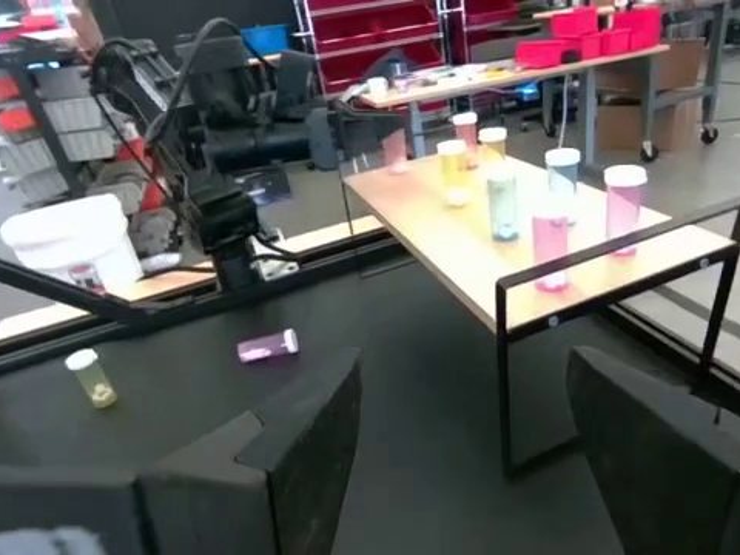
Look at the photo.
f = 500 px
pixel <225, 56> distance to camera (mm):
495
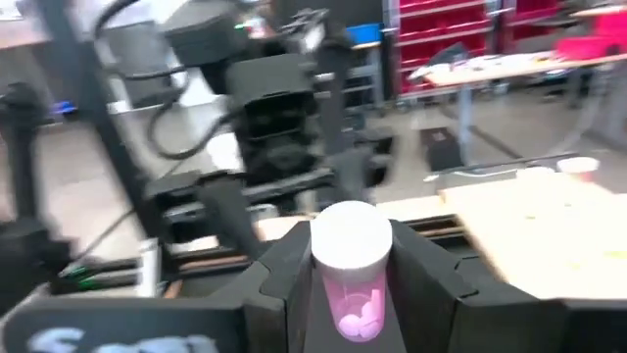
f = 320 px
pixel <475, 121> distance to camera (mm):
3546
